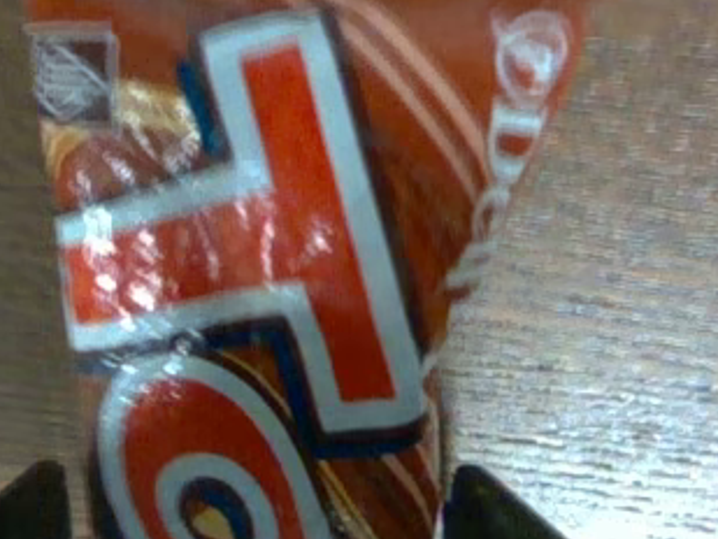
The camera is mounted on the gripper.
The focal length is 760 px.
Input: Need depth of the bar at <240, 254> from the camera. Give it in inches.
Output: 2.7in
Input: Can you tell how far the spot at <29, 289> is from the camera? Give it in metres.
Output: 0.094m
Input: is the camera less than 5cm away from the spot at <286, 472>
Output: nope
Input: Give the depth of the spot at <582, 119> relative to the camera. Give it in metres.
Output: 0.093m
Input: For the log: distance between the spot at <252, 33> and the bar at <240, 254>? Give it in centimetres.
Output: 2.0cm
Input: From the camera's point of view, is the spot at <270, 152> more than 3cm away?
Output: yep
